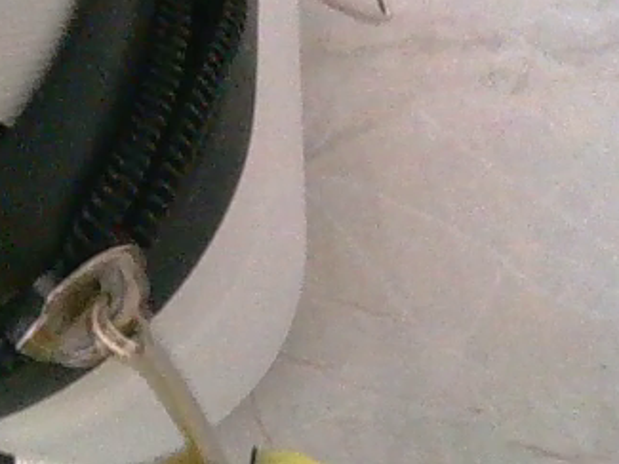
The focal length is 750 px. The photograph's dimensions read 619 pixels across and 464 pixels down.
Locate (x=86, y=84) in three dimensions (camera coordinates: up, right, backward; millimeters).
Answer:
(15, -23, -75)

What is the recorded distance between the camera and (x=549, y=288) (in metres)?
0.177

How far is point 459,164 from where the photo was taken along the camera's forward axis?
196 mm

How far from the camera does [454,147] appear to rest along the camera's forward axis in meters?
0.199

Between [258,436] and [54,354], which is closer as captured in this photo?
[54,354]

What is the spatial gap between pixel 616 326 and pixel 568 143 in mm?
48

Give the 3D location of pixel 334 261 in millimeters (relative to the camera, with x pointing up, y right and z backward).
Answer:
(-7, 6, -191)

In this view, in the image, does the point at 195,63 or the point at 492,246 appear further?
the point at 492,246

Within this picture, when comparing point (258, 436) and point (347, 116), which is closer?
point (258, 436)

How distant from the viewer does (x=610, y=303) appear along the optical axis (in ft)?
0.567

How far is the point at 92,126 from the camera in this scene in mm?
77

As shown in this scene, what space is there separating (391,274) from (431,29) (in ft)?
0.256

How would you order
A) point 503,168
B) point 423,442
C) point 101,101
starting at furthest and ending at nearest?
point 503,168, point 423,442, point 101,101

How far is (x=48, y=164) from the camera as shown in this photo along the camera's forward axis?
0.073 meters

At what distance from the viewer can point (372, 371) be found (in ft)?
0.577

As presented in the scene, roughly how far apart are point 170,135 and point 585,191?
0.131 m

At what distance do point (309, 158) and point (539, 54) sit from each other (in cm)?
6.8

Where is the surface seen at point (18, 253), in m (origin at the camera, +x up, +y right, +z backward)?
(-0.002, -0.030, -0.074)

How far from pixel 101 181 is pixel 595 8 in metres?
0.174

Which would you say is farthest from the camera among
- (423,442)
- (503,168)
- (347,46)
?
(347,46)

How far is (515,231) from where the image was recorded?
0.185 meters

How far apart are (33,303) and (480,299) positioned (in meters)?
0.123

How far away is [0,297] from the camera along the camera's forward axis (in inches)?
2.96
